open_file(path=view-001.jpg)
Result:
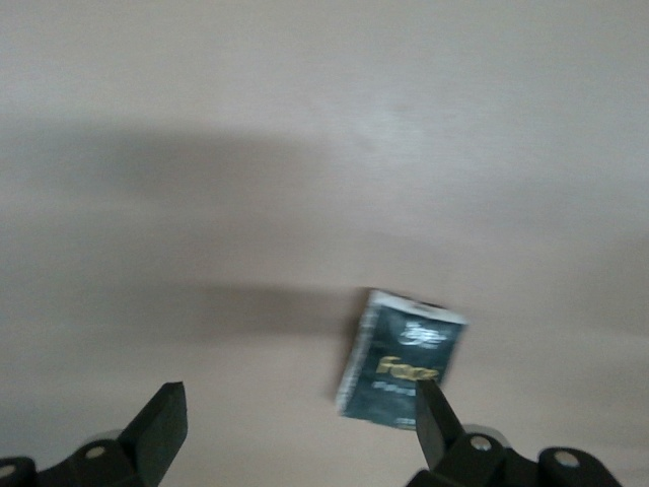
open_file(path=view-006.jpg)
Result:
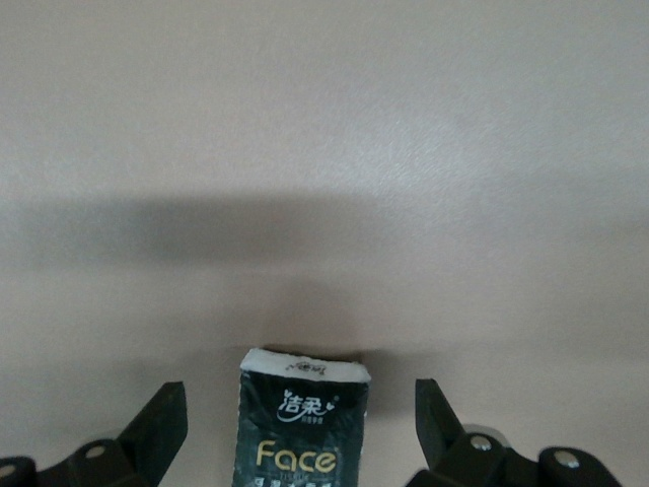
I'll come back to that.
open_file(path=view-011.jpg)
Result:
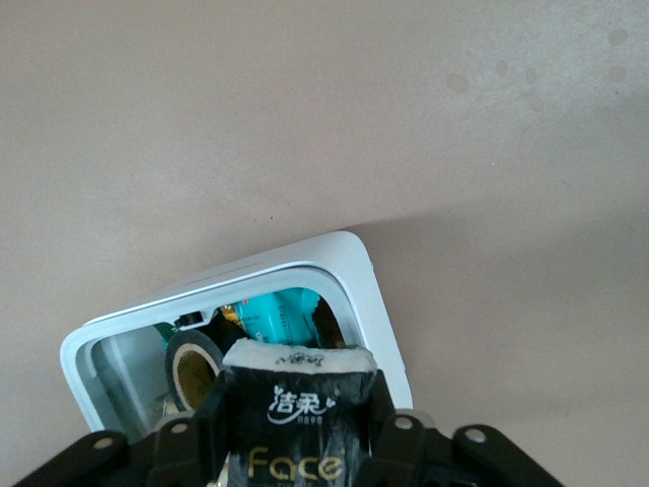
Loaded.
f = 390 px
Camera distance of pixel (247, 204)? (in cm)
About 28.9 centimeters.
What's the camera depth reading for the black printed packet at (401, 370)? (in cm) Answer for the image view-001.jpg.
I'd estimate 21.6 centimeters.
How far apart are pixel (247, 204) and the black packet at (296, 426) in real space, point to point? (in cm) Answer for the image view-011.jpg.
Approximately 19.0 centimeters.
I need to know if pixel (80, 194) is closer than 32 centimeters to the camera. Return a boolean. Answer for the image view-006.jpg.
True
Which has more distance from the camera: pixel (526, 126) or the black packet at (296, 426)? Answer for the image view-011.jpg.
I'd go with pixel (526, 126).
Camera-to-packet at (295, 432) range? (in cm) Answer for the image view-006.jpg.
Somewhere near 15.5 centimeters.
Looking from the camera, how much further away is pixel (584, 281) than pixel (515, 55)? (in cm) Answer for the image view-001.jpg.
It's 3.5 centimeters farther away.
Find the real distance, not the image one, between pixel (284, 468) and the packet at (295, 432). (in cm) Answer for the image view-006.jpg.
Close to 1.5 centimeters.
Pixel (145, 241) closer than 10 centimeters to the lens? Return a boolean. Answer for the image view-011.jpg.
False
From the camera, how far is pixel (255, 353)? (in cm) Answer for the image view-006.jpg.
Close to 16.9 centimeters.
